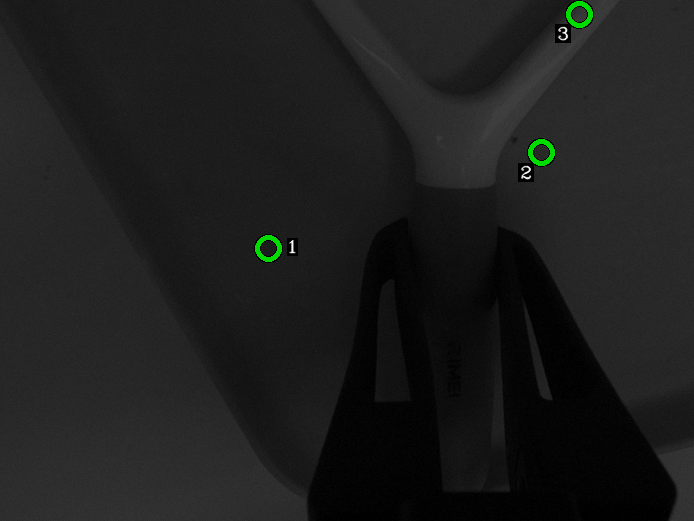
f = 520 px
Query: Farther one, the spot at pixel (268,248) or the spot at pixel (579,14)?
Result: spot at pixel (268,248)
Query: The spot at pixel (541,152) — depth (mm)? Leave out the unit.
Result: 113
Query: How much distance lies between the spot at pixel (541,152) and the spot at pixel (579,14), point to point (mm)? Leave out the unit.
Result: 29
